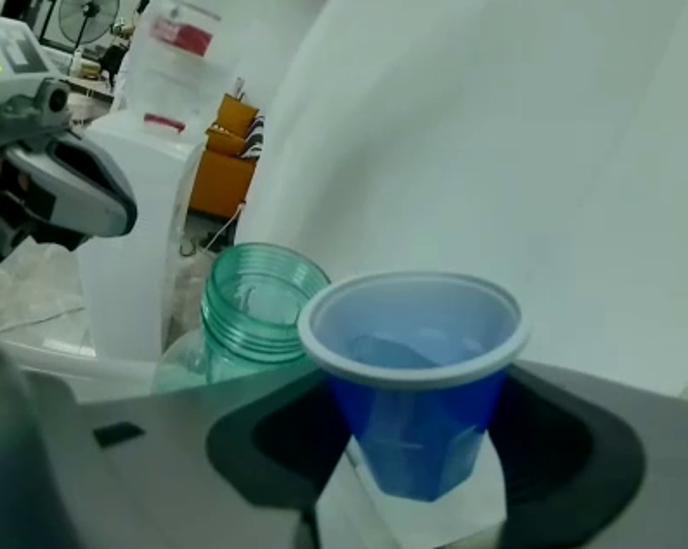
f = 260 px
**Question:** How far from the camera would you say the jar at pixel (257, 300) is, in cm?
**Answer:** 14.0

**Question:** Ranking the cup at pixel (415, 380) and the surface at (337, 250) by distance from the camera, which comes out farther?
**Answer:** surface at (337, 250)

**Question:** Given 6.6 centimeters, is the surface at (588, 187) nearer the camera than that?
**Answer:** No.

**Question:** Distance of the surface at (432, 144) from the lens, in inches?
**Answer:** 8.3

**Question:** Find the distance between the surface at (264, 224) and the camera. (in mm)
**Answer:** 857

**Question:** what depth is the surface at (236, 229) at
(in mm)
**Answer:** 1828

